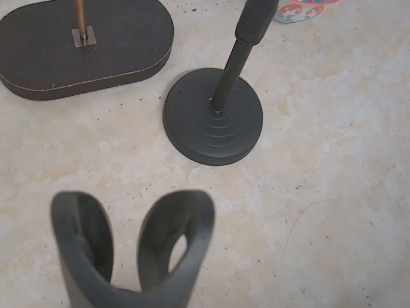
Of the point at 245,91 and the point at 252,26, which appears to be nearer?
the point at 252,26

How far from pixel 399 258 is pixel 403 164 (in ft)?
0.349

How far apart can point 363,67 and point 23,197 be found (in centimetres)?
44.3

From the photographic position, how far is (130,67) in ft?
1.327

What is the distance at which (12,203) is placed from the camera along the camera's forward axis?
0.316m

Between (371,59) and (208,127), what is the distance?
247mm

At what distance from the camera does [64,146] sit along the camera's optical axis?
0.359m

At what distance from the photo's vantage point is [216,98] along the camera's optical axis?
393mm

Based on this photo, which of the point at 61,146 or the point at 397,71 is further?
the point at 397,71

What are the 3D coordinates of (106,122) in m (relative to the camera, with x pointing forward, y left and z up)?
(0.386, 0.114, 0.033)

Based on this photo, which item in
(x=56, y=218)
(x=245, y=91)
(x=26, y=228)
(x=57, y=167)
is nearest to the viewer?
(x=56, y=218)

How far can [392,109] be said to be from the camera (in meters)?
0.494

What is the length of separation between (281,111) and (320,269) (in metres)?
0.178

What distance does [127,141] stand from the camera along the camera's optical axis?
1.256 ft

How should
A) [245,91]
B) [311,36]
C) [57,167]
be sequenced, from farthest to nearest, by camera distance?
[311,36] → [245,91] → [57,167]

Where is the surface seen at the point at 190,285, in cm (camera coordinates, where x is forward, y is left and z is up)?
(7.9, 0.3, -3.0)

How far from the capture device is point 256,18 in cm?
30.5

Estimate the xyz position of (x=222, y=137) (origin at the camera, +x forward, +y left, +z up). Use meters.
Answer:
(0.399, -0.015, 0.014)

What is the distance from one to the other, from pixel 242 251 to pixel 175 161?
0.116 metres

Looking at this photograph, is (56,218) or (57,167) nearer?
(56,218)

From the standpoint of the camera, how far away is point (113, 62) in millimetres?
401

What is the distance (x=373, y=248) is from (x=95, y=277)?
391 millimetres

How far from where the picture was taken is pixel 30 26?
0.396 metres
